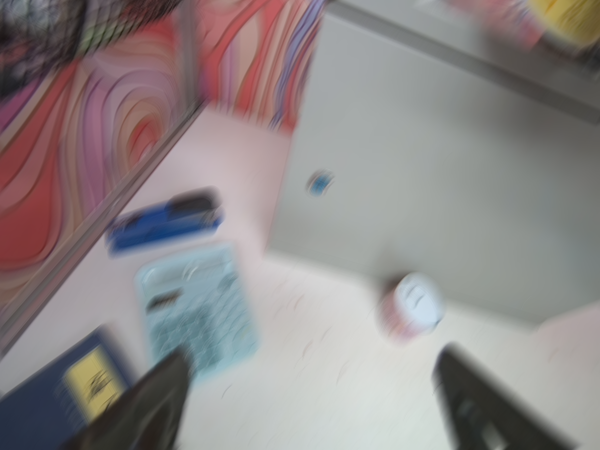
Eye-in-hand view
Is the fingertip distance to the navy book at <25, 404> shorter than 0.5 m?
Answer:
Yes.
